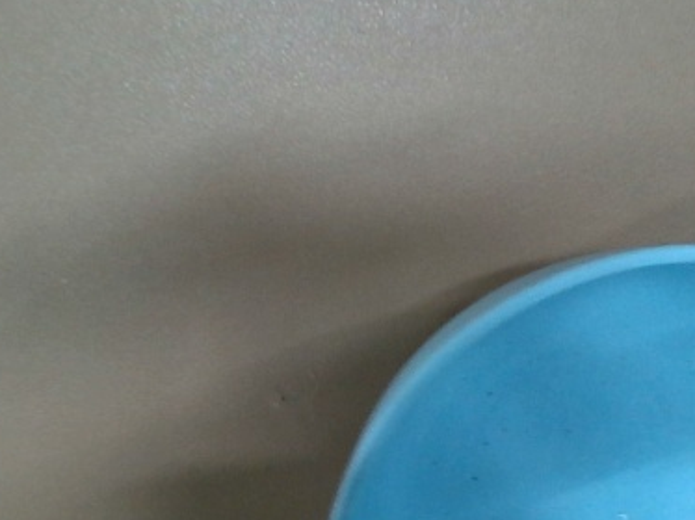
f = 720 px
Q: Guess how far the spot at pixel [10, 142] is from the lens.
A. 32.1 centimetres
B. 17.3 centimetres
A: B
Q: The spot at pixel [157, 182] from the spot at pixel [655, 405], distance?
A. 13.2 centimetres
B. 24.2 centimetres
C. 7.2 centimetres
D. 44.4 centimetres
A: A
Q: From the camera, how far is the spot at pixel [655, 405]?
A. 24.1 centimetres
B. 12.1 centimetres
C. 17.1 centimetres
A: C
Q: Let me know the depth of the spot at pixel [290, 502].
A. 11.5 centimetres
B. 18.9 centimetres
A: B
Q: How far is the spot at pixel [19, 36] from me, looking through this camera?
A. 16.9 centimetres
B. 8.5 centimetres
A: A
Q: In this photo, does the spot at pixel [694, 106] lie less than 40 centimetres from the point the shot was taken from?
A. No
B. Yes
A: B
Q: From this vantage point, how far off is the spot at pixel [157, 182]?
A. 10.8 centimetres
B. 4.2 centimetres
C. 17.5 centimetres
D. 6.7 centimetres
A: C
